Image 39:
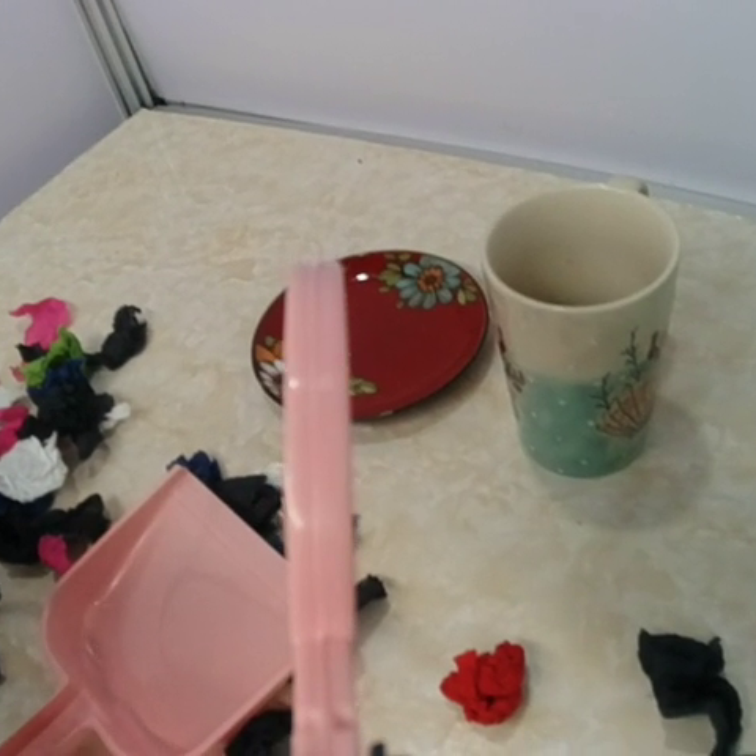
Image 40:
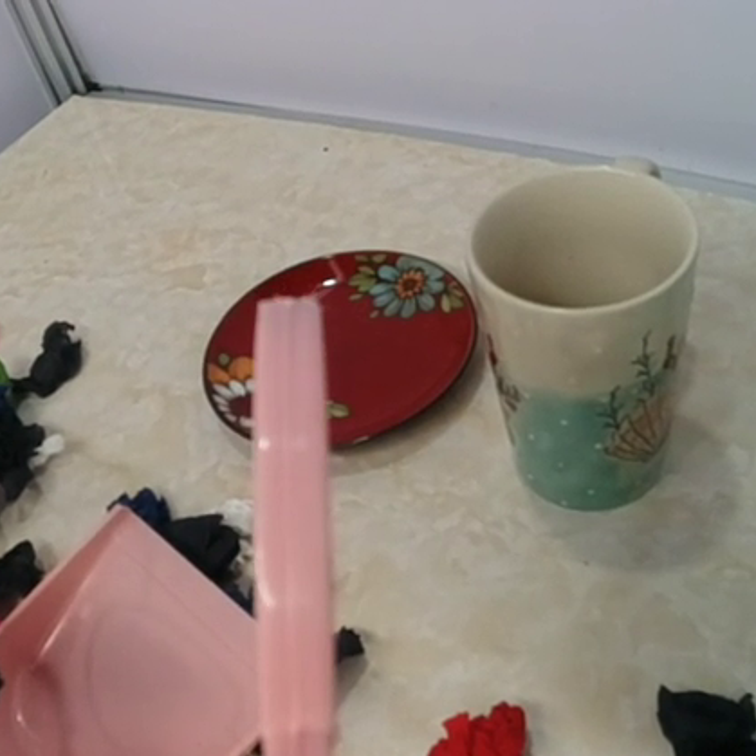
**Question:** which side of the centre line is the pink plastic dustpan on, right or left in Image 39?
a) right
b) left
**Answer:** b

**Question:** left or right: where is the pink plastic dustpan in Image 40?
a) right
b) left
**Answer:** b

